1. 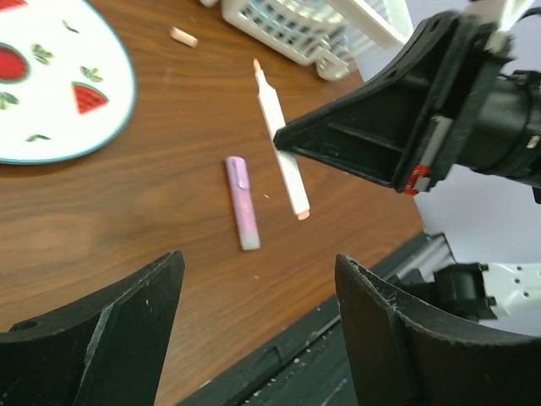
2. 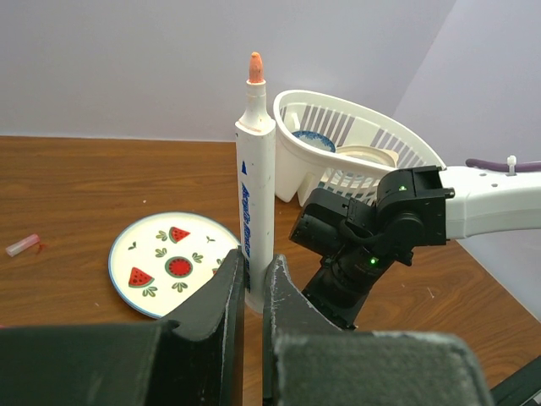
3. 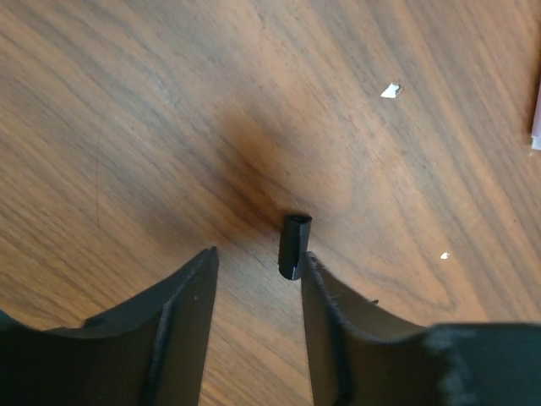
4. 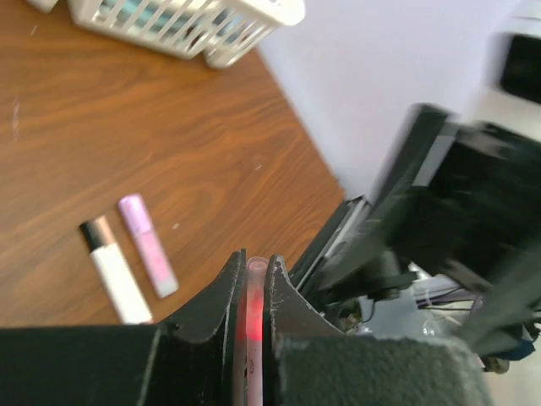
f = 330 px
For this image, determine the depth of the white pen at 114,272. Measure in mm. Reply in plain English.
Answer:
The distance between the lens and the white pen at 114,272 is 327 mm.
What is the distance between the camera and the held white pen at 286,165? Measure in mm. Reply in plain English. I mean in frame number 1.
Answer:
The held white pen at 286,165 is at a depth of 226 mm.
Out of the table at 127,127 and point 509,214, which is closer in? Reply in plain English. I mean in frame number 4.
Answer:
The nearer to the camera, of the table at 127,127 and point 509,214, is point 509,214.
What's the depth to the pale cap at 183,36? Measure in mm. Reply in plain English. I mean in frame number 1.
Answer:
The pale cap at 183,36 sits 423 mm from the camera.
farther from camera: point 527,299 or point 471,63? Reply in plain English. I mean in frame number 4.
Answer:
Between point 527,299 and point 471,63, the object deeper in the scene is point 471,63.
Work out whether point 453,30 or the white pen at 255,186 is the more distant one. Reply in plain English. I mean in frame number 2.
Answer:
Comparing the white pen at 255,186 and point 453,30, the more distant object is point 453,30.
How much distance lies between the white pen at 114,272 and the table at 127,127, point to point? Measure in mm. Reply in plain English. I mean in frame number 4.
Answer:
The real-world distance between the white pen at 114,272 and the table at 127,127 is approximately 184 mm.
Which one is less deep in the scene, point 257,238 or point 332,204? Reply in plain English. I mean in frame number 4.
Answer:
Between point 257,238 and point 332,204, the one that comes first in depth is point 257,238.
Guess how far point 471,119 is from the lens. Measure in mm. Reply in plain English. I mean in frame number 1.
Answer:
The camera is separated from point 471,119 by 175 mm.
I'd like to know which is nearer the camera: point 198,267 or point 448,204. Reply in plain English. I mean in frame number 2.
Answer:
Of point 198,267 and point 448,204, the lower depth value goes to point 448,204.
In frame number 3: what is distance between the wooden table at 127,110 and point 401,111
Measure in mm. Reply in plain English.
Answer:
The straight-line distance between the wooden table at 127,110 and point 401,111 is 118 mm.
